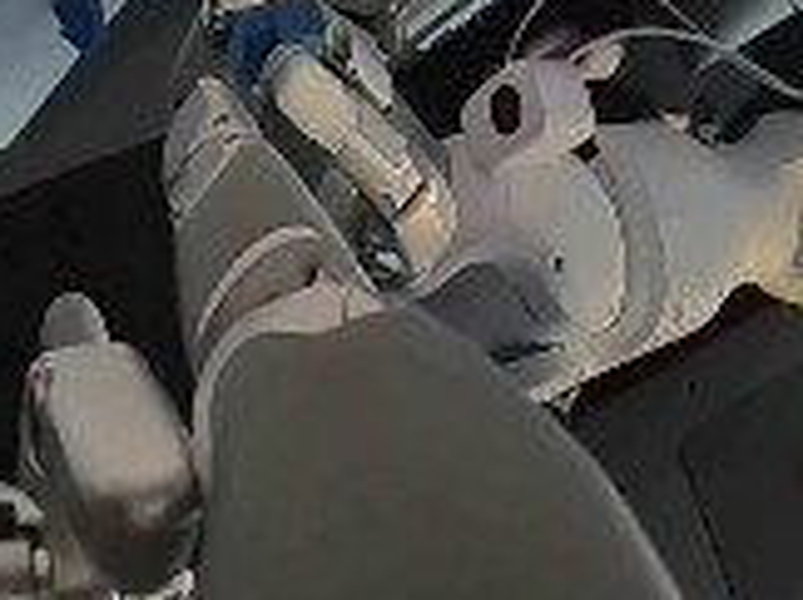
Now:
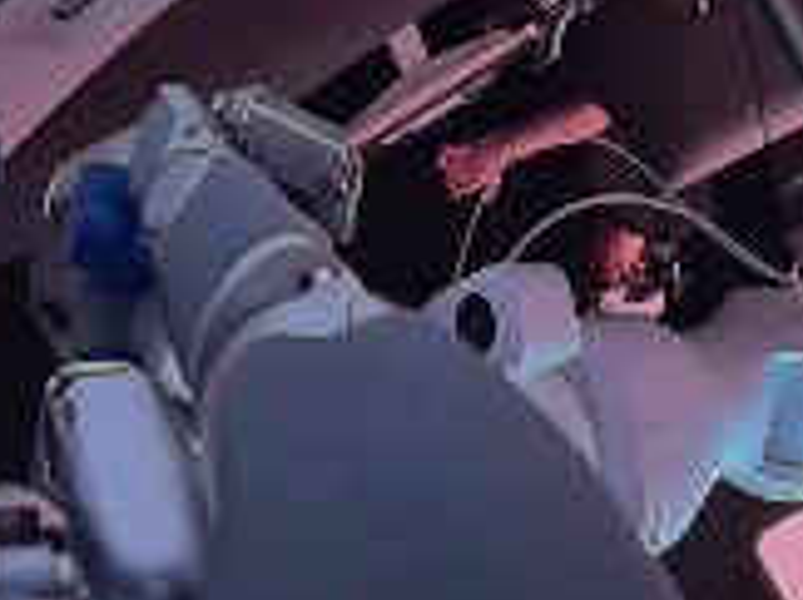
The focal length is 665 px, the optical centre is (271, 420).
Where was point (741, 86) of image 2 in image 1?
out of view
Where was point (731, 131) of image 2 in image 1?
out of view
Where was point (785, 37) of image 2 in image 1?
out of view
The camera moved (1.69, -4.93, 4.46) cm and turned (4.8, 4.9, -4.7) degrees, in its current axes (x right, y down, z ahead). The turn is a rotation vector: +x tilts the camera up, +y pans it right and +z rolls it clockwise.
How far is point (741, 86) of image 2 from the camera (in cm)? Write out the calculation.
In image 1: out of view, so can't triangulate
Depth by eye: about 114.3 cm
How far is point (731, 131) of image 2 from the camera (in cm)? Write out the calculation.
In image 1: out of view, so can't triangulate
Depth by eye: about 118.2 cm
